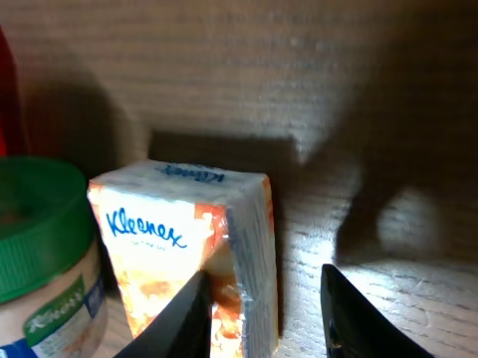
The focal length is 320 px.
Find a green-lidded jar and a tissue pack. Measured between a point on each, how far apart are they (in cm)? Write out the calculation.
Green-lidded jar: at (11, 224), depth: about 10.3 cm
Tissue pack: at (186, 234), depth: about 9.1 cm
Difference across the image: about 5.9 cm
Depth difference = 10.3 - 9.1 = 1.2 cm
Distance = sqrt(difference across the image^2 + depth difference^2) = sqrt(5.9^2 + 1.2^2) = 6.0 cm
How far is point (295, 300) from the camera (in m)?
0.12
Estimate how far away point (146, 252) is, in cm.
10.0
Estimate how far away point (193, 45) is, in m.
0.09
